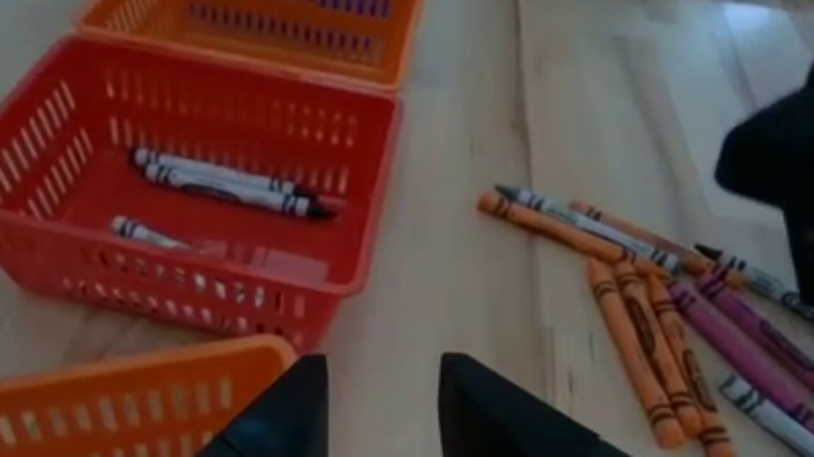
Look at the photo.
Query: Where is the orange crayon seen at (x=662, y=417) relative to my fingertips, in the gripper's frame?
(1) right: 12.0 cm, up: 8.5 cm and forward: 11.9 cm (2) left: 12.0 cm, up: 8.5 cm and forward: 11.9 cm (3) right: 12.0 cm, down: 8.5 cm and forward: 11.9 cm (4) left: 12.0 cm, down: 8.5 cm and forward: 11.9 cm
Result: 3
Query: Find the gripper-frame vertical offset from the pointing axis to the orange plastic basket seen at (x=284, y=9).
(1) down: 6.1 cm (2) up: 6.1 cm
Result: 2
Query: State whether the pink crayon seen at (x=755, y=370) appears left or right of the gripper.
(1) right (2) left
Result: 1
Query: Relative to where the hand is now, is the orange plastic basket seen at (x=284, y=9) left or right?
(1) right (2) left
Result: 2
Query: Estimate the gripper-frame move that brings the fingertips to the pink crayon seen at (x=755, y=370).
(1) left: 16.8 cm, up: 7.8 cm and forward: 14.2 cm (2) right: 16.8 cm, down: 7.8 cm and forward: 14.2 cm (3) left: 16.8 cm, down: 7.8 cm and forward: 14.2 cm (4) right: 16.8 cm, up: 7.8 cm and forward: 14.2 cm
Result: 2
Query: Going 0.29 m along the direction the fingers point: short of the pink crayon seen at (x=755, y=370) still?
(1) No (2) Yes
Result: 1
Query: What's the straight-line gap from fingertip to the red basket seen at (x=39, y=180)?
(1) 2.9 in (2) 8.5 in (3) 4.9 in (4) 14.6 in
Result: 2
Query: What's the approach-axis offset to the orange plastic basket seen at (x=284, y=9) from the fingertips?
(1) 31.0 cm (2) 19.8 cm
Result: 1
